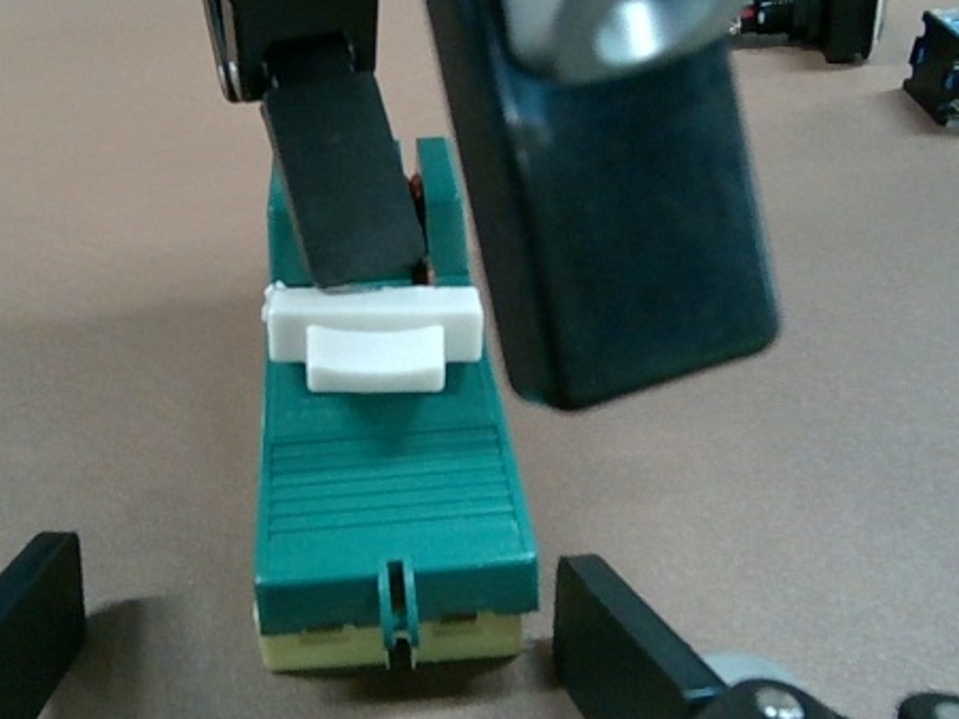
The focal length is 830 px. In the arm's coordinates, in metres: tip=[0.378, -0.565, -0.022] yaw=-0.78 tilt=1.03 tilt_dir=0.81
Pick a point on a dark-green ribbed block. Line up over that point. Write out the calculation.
Dark-green ribbed block: at (387, 476)
Where the gripper would land: (328, 585)
Error right in the image: about 0.013 m
Error up in the image: about -0.006 m (measured in the arm's xy plane; from this camera angle, the point appears above the landing spot)
Image right, in the arm's axes = (cos(yaw), sin(yaw)) = (cos(-0.78), sin(-0.78)) = (0.711, -0.703)
Image up, in the arm's axes = (-sin(yaw), cos(yaw)) = (0.703, 0.711)
Move = error right * image right + error up * image up = 0.013 * (0.711, -0.703) + (-0.006) * (0.703, 0.711) = (0.005, -0.013) m
Goal = tip + move = (0.378, -0.565) + (0.005, -0.013) = (0.383, -0.578) m
Distance to move = sqrt(0.005^2 + (-0.013)^2) = 0.014 m
Lined up before the move (within 0.02 m)? 0.014 < 0.02, so yes
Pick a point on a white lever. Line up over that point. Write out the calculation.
White lever: at (374, 342)
Where the gripper would land: (328, 585)
Error right in the image: about 0.012 m
Error up in the image: about 0.013 m
Image right, in the arm's axes = (cos(yaw), sin(yaw)) = (cos(-0.78), sin(-0.78)) = (0.711, -0.703)
Image up, in the arm's axes = (-sin(yaw), cos(yaw)) = (0.703, 0.711)
Move = error right * image right + error up * image up = 0.012 * (0.711, -0.703) + 0.013 * (0.703, 0.711) = (0.018, 0.001) m
Goal = tip + move = (0.378, -0.565) + (0.018, 0.001) = (0.396, -0.564) m
Distance to move = sqrt(0.018^2 + 0.001^2) = 0.018 m
Lined up before the move (within 0.02 m)? 0.018 < 0.02, so yes
